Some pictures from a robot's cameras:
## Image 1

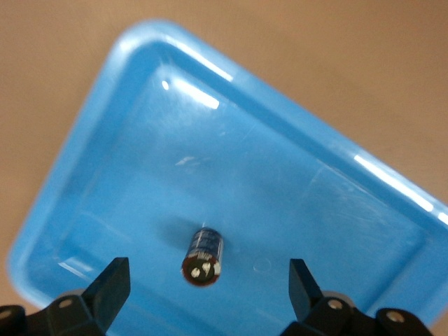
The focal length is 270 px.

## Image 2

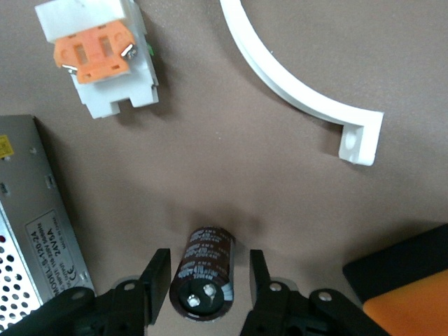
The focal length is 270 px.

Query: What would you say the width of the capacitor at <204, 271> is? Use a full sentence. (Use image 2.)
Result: The physical width of the capacitor at <204, 271> comes out to 27 mm.
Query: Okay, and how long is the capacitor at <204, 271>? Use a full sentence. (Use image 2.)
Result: The longest measurement of the capacitor at <204, 271> is around 47 mm.
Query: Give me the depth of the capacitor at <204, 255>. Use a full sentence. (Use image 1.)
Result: In camera coordinates, the capacitor at <204, 255> has a depth of 203 mm.
